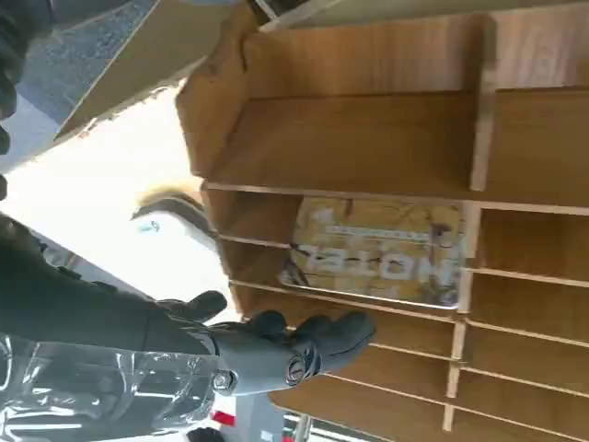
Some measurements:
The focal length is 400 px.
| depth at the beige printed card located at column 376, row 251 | 12.4cm |
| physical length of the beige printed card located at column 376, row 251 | 5.3cm |
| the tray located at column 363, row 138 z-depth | 15.2cm |
